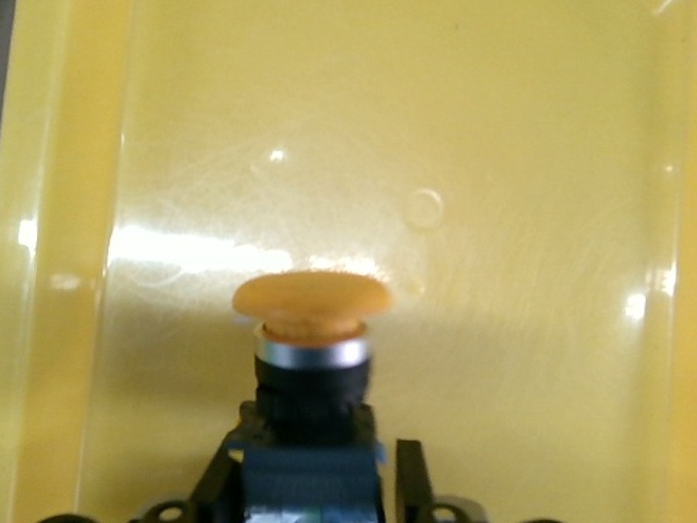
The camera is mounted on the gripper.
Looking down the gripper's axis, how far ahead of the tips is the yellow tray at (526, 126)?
approx. 6.2 centimetres
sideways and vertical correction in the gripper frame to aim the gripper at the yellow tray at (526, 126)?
7.5 centimetres right, then 11.0 centimetres up
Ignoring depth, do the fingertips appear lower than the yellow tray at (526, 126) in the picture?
yes
